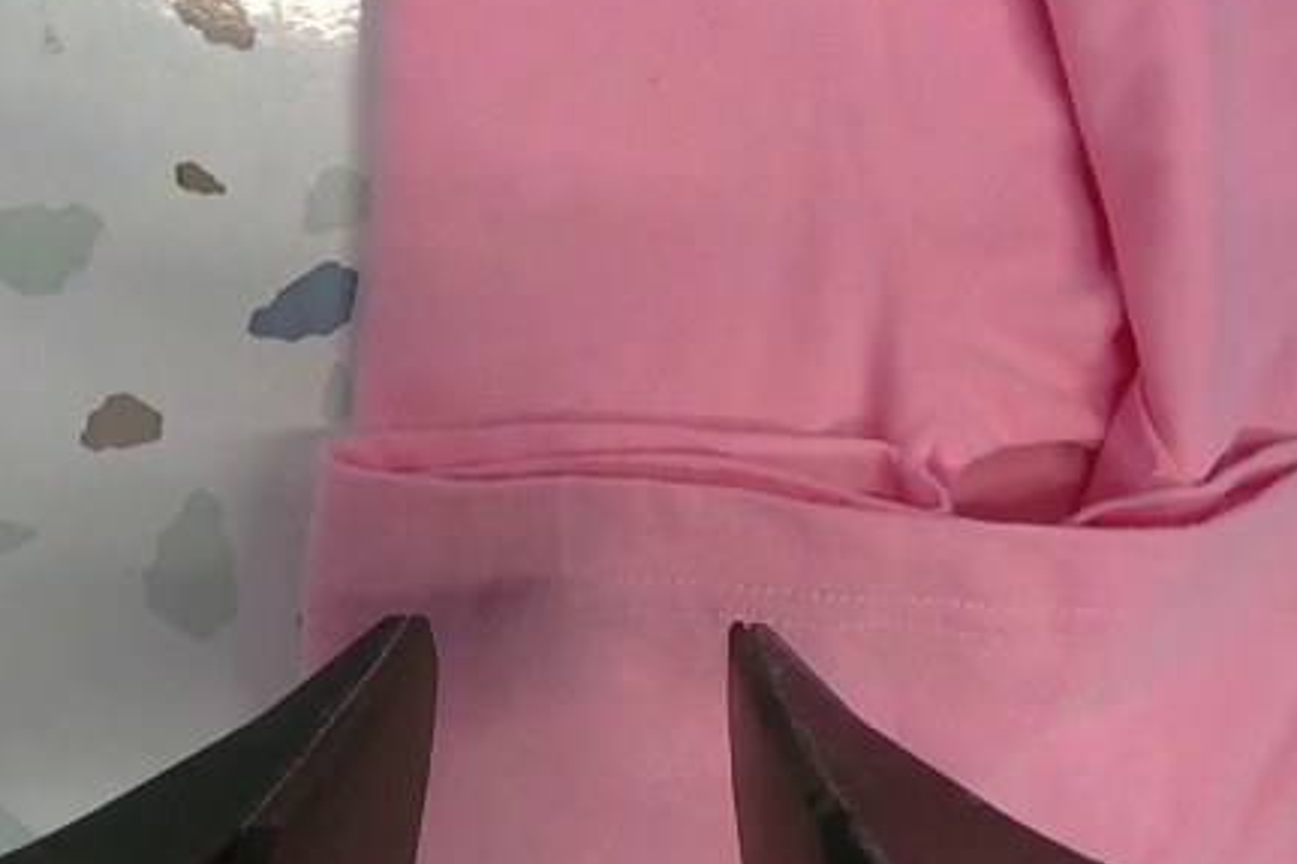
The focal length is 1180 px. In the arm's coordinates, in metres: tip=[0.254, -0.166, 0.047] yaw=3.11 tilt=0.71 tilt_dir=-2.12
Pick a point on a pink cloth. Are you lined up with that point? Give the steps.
Pink cloth: at (895, 100)
Going straight down, the gripper lands at: (509, 573)
Error right in the picture ≈ 0.069 m
Error up in the picture ≈ 0.070 m
Picture right, in the arm's axes = (cos(yaw), sin(yaw)) = (cos(3.11), sin(3.11)) = (-1.000, 0.032)
Picture up, in the arm's axes = (-sin(yaw), cos(yaw)) = (-0.032, -1.000)
Move = error right * picture right + error up * picture up = 0.069 * (-1.000, 0.032) + 0.070 * (-0.032, -1.000) = (-0.071, -0.068) m
New position = tip + move = (0.254, -0.166) + (-0.071, -0.068) = (0.183, -0.234) m
Distance to move = sqrt((-0.071)^2 + (-0.068)^2) = 0.098 m
Lined up (within 0.02 m)? 0.098 >= 0.02, so no
